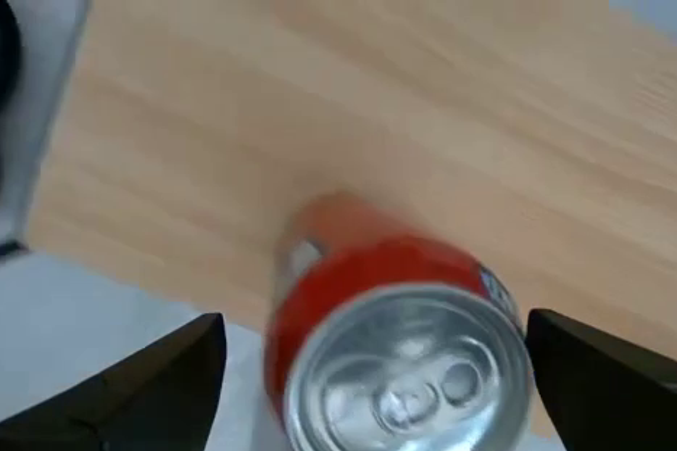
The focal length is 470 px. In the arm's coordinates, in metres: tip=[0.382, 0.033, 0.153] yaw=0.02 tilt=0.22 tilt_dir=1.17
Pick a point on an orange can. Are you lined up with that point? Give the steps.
Orange can: pixel (396, 369)
Spot straight below the gripper: (375, 341)
Gap right in the image ~ 0.004 m
Gap up in the image ~ -0.004 m
Image right, in the arm's axes = (cos(yaw), sin(yaw)) = (cos(0.02), sin(0.02)) = (1.000, 0.020)
Image up, in the arm's axes = (-sin(yaw), cos(yaw)) = (-0.020, 1.000)
Move = gap right * image right + gap up * image up = 0.004 * (1.000, 0.020) + (-0.004) * (-0.020, 1.000) = (0.004, -0.004) m
Target = tip + move = (0.382, 0.033) + (0.004, -0.004) = (0.386, 0.029) m
Length of the move = sqrt(0.004**2 + (-0.004)**2) = 0.006 m
Lined up (within 0.02 m)? 0.006 < 0.02, so yes
